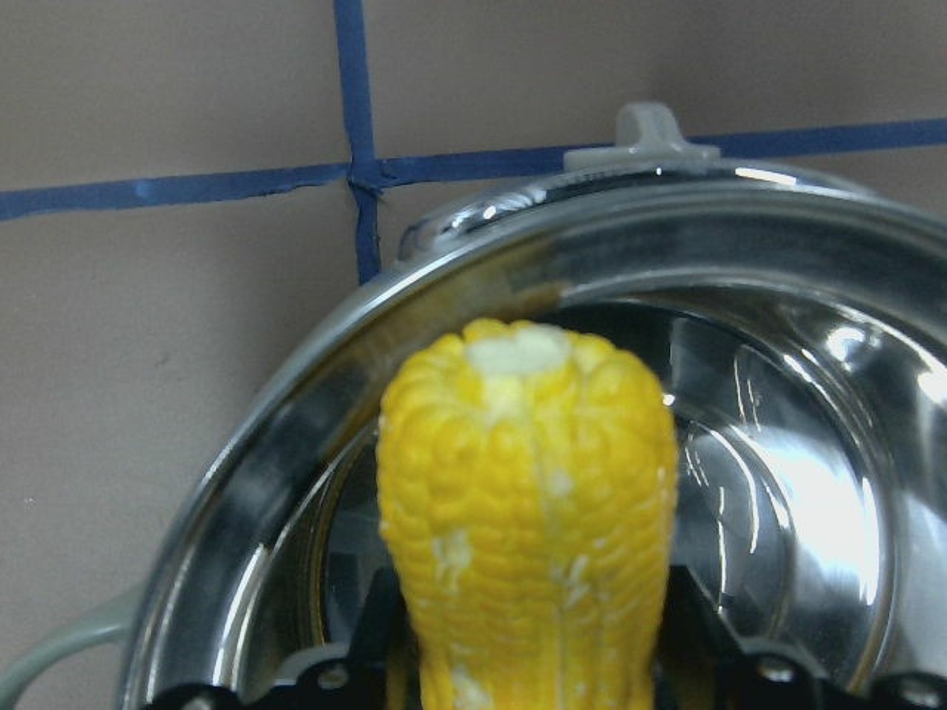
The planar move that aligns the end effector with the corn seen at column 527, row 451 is 4 mm to the left and 46 mm up.
